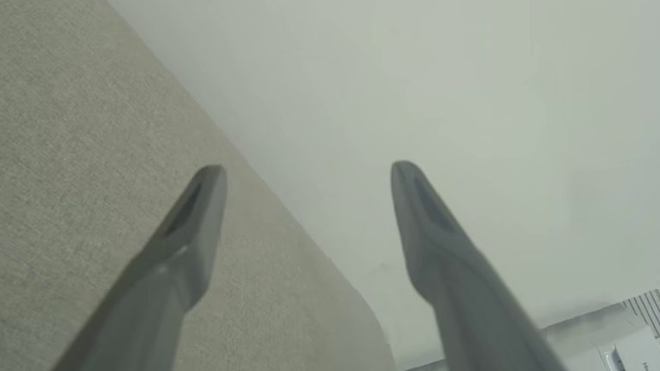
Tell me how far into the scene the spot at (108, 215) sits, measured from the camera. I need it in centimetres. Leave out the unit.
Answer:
25.6
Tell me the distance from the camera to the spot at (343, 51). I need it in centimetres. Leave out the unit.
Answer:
61.7
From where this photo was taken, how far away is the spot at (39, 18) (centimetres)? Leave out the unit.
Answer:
26.6
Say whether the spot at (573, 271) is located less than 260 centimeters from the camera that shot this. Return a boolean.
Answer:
True
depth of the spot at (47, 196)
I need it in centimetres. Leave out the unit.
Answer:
22.1
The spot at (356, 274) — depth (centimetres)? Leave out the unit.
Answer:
97.4
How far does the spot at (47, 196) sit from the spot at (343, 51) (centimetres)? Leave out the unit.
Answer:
48.0
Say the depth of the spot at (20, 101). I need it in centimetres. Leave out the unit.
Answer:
22.7
